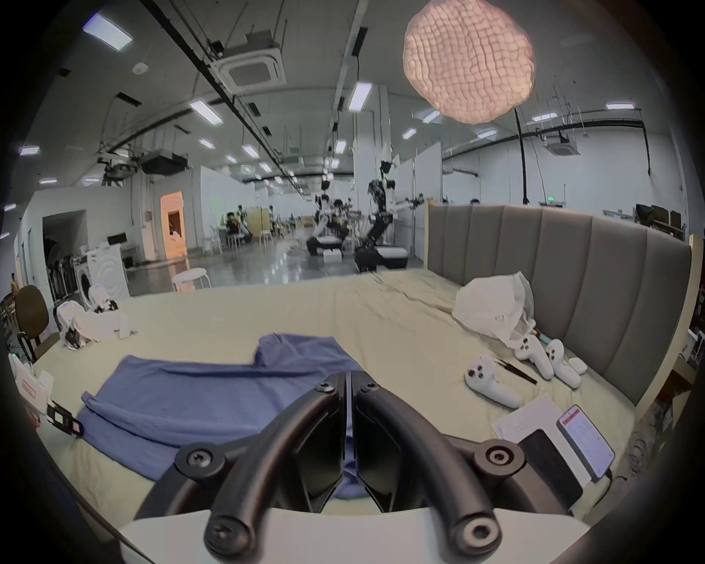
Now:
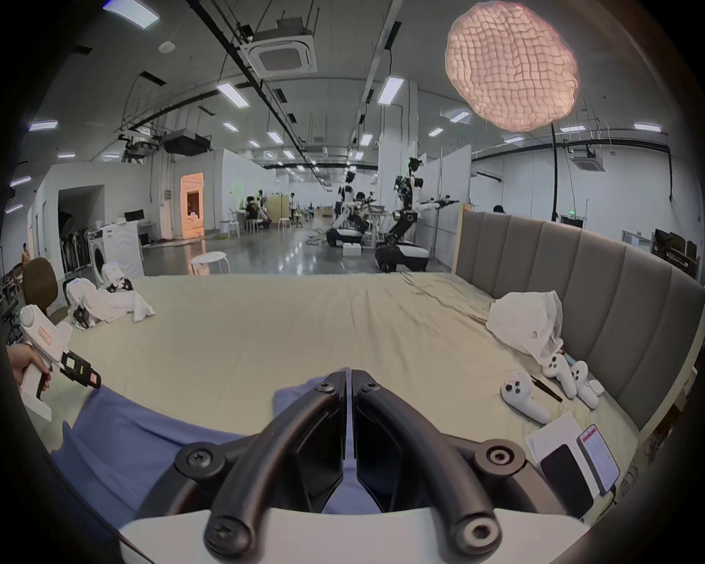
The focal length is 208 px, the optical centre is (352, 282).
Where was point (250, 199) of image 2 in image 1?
[230, 215]
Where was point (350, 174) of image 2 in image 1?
[325, 182]
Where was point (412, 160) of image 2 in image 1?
[383, 163]
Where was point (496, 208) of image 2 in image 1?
[472, 202]
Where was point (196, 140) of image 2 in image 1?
[173, 159]
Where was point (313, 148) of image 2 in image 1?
[289, 159]
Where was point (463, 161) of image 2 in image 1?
[434, 159]
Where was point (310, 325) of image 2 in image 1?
[278, 328]
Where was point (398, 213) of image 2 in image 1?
[373, 216]
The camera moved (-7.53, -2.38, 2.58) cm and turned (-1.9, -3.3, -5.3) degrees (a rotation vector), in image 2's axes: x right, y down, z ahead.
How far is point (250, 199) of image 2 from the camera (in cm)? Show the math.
Same point in image 1: (230, 215)
Lens distortion: too large to triangulate
Depth by eye ≈ 576.8 cm
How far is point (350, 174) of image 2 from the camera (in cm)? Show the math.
Same point in image 1: (325, 182)
Lens distortion: too large to triangulate
Depth by eye ≈ 371.9 cm
